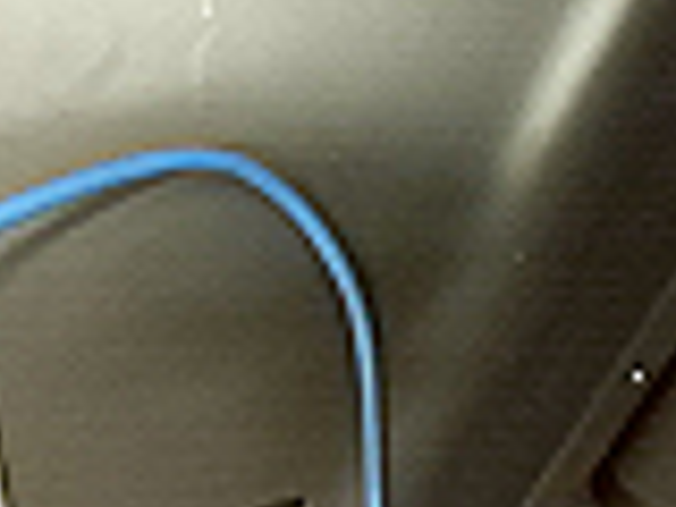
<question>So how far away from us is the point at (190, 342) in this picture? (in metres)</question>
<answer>0.175 metres</answer>
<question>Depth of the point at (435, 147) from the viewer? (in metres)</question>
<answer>0.172 metres</answer>
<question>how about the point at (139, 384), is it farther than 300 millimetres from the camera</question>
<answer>No</answer>
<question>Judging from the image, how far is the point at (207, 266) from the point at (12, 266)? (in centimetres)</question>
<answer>3.9 centimetres</answer>
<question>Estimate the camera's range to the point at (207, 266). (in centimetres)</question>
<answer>17.1 centimetres</answer>
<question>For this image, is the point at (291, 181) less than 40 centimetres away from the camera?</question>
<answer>Yes</answer>
